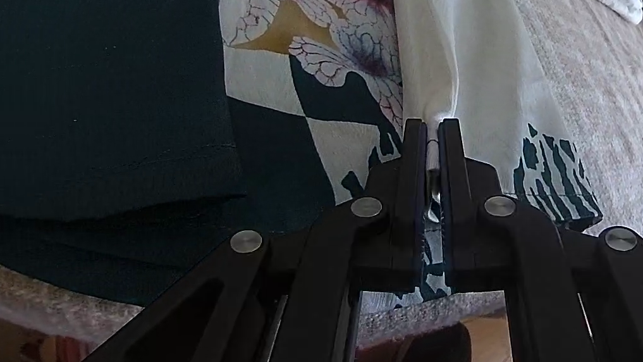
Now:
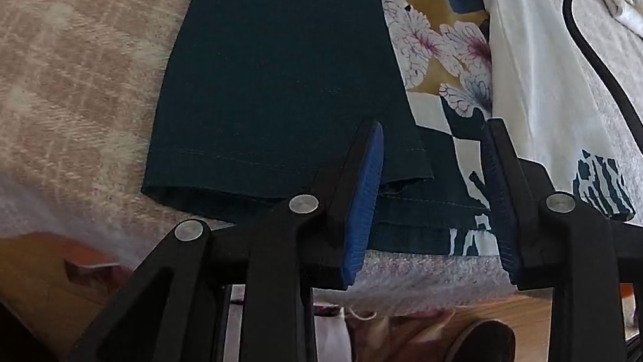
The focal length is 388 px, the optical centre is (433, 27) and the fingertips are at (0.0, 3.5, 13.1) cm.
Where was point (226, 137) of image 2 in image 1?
out of view
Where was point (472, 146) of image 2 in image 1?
[347, 132]
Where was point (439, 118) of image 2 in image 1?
[281, 89]
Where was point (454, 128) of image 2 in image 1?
[309, 103]
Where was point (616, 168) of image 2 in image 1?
[572, 153]
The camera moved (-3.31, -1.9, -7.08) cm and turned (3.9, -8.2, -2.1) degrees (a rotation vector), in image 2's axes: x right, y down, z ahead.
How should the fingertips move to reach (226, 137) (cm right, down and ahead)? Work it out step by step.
Same point in image 1: out of view, so can't triangulate
Estimated depth ≈ 11.3 cm
Right of the camera ≈ -6.9 cm
Down from the camera ≈ 3.7 cm
From the fingertips = (right, down, depth) - fingertips = (-6.9, 3.7, 11.3) - (0.0, 3.5, 13.1) = (-6.9, 0.2, -1.8) cm
Between the fingers? no
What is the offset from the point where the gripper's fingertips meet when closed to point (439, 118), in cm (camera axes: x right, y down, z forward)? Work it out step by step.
Same point in image 1: (281, 89)
Lens distortion: small
With the camera's turn undone = (281, 89) rotated by (-3.9, 8.2, 2.1) degrees = (338, 109)
Disparity in x = 338 - 439 = -101 px
Pixels from centre = 338 - 433 = -95 px
Depth = (focal length * move right - pixels from centre * move ahead) / disparity = (388 * (-3.31) - (-95) * (-7.08)) / (-101) = (-1284.28 - 672.6) / (-101) = -1956.88 / (-101) = 19.4 cm
Right of the camera = (x - centre x) * depth / focal length = (439 - 433) * 19.4 / 388 = 0.3 cm
Down from the camera = (y - centre y) * depth / focal length = (118 - 27) * 19.4 / 388 = 4.5 cm
From the fingertips = (right, down, depth) - fingertips = (0.3, 4.5, 19.4) - (0.0, 3.5, 13.1) = (0.3, 1.0, 6.3) cm
Between the fingers? no
